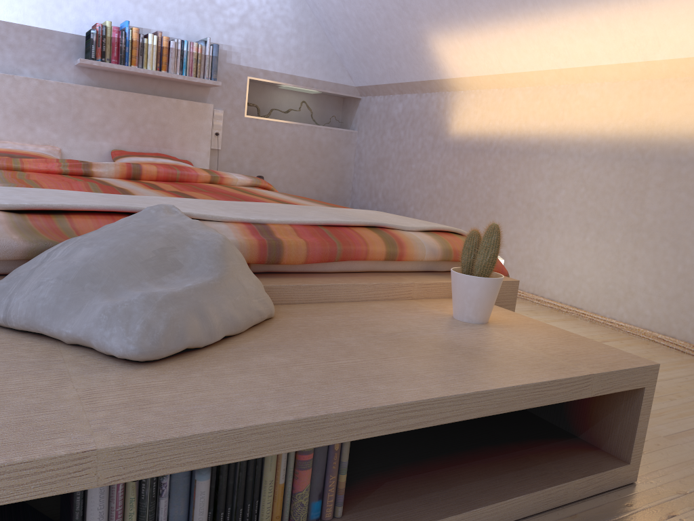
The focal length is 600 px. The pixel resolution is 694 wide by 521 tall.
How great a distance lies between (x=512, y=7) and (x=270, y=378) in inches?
112

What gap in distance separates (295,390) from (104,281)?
45 cm

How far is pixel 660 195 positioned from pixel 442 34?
1.69m

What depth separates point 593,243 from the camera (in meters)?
3.17

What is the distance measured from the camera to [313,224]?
185 cm

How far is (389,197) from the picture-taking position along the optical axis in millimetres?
4725

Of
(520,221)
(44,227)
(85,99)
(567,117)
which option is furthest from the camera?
(85,99)

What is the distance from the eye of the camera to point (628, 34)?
282cm

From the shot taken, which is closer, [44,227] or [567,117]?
[44,227]

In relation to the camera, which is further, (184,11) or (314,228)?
(184,11)

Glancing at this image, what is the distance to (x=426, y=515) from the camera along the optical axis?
114cm

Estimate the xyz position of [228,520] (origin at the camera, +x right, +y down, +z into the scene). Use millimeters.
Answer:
(-193, 423, 979)

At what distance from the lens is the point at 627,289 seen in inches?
118

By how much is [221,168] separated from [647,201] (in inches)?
116

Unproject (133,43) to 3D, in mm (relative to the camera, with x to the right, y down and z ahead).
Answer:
(-1381, -1399, 3883)

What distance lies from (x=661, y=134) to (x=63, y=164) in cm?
292

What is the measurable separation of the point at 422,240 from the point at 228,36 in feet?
10.2

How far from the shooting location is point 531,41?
10.8 feet

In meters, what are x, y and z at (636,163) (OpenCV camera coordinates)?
(1.43, -0.48, 2.97)

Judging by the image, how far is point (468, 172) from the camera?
397cm

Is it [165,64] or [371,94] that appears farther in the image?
[371,94]

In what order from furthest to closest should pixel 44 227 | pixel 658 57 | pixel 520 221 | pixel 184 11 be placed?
1. pixel 184 11
2. pixel 520 221
3. pixel 658 57
4. pixel 44 227

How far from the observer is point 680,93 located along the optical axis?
2781 millimetres
